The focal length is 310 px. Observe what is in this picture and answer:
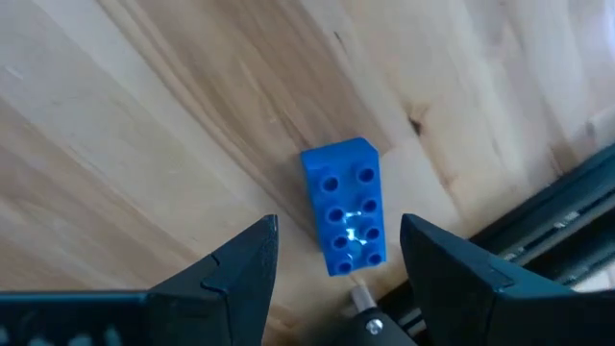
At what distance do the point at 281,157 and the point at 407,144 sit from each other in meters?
0.07

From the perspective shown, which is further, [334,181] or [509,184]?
[509,184]

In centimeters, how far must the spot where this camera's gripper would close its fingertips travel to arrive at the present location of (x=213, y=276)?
5.5

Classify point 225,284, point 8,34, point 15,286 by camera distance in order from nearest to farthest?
point 225,284 → point 8,34 → point 15,286

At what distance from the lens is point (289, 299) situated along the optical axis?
185 mm

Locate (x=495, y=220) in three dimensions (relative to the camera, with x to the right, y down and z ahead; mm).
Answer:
(113, 29, 193)

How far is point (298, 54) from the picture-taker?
0.427ft

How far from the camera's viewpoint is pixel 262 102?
0.14 meters

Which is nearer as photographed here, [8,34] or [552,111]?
[8,34]

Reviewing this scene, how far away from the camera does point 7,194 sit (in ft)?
0.42

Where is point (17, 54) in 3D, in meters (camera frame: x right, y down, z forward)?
(-0.106, -0.043, 0.111)

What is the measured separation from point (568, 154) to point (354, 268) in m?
0.14

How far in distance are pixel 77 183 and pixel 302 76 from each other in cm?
10.7

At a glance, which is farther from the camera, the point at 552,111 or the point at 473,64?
the point at 552,111

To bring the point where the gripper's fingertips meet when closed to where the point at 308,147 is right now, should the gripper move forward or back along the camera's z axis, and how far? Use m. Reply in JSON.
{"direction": "forward", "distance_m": 0.039}

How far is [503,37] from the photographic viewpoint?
0.14 meters

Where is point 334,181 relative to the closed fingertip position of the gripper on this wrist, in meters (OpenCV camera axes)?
(-0.002, -0.015, 0.025)

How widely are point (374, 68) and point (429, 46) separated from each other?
27mm

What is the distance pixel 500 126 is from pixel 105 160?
19.2 centimetres

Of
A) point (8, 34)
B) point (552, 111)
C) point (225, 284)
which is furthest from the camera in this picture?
point (552, 111)

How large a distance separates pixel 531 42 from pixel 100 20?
186 millimetres

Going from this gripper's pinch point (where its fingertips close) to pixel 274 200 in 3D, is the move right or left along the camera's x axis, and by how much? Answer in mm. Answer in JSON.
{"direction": "left", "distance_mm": 30}

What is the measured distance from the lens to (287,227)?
6.47 inches

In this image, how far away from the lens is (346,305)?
0.20 meters

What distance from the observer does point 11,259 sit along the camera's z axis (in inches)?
5.55

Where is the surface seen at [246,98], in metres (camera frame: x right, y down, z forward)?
(-0.029, -0.032, 0.133)

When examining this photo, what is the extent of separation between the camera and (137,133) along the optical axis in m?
0.13
